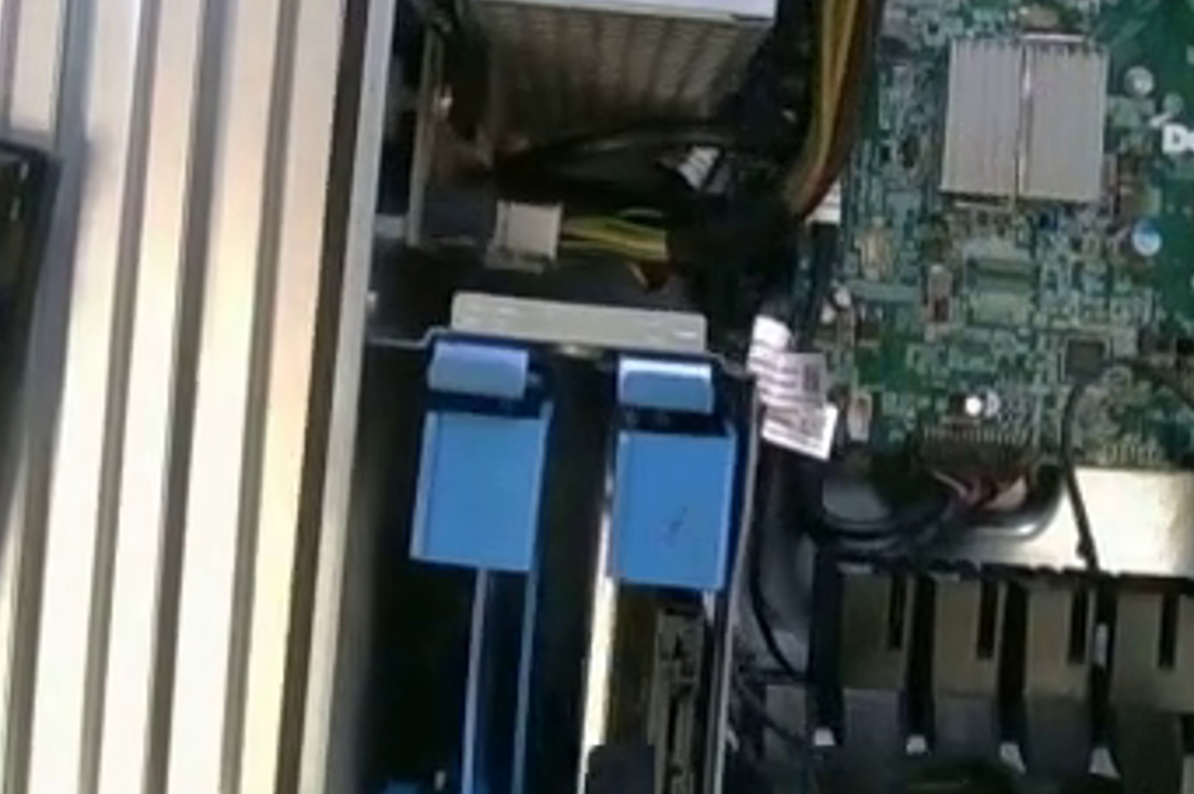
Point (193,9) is 0.000 metres above the table.
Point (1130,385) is 0.018 metres above the table.
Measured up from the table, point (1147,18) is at 0.017 metres.
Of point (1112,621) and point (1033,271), point (1112,621) is higher.
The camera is 0.394 metres above the table.
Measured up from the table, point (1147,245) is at 0.026 metres.
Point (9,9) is 0.000 metres above the table.
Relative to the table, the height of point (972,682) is 0.093 metres.
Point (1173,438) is 0.018 metres above the table.
